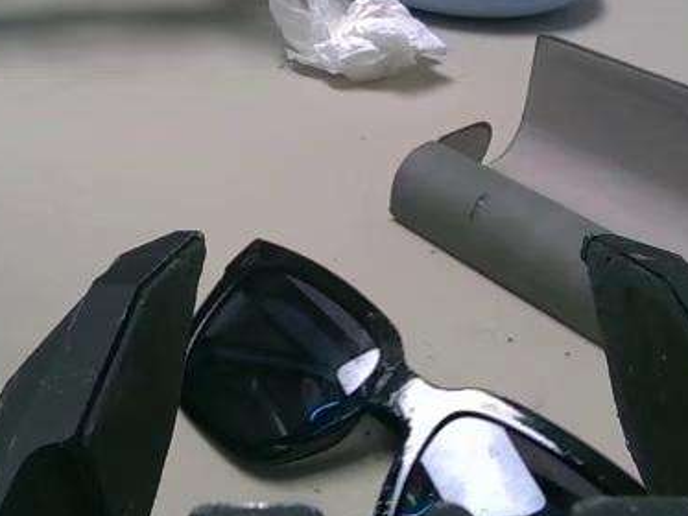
### what depth is point x=277, y=264 at
(Unit: mm) Leave out the unit.
206

### If you measured from the camera, would point x=229, y=98 or point x=76, y=463 be closer?
point x=76, y=463

### Which lies at the greater depth: point x=487, y=216 or point x=602, y=470?
point x=487, y=216

### Let me know the depth of point x=41, y=220. (Unit: mm) Leave out the unit.
239

